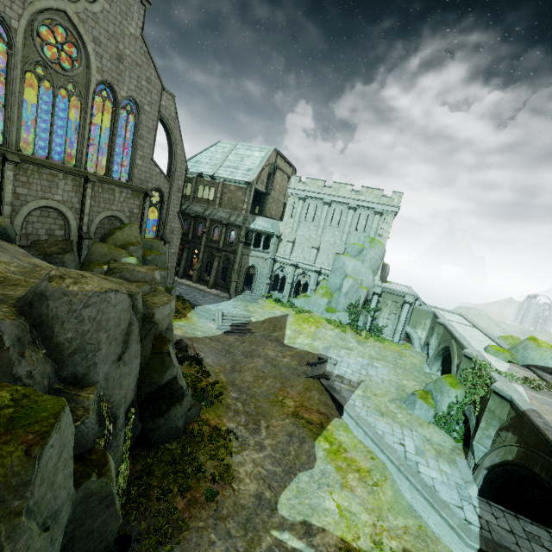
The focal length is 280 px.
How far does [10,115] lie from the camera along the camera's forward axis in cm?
1648

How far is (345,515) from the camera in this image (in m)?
11.7

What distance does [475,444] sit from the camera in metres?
13.7

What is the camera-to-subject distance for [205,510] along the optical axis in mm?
10867

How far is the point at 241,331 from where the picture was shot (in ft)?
90.4

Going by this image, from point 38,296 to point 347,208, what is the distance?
32.0 metres

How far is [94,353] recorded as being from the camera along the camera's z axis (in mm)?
8125

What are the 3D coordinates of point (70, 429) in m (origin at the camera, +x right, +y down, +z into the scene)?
(-4.29, 3.19, 5.75)

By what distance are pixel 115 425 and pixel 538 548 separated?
667 inches

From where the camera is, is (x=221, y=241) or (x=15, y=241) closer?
(x=15, y=241)

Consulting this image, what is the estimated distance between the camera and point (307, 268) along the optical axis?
3594 cm

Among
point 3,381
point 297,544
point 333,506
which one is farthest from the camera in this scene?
point 333,506

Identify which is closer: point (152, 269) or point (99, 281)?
point (99, 281)

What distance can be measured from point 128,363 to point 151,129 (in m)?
23.7

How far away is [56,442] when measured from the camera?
514 centimetres

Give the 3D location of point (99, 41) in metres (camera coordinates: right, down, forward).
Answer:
(-12.63, -16.77, 19.77)

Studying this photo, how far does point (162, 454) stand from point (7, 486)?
933 cm

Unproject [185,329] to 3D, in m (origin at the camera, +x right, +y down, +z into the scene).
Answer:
(-8.02, 4.67, 24.31)

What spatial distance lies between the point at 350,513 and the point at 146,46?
34.2 meters

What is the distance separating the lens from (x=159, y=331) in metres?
12.1

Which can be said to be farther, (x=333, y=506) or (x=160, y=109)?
(x=160, y=109)

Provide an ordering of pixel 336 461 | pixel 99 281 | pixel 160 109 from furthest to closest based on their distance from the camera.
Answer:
pixel 160 109 > pixel 336 461 > pixel 99 281

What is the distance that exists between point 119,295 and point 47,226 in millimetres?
16400
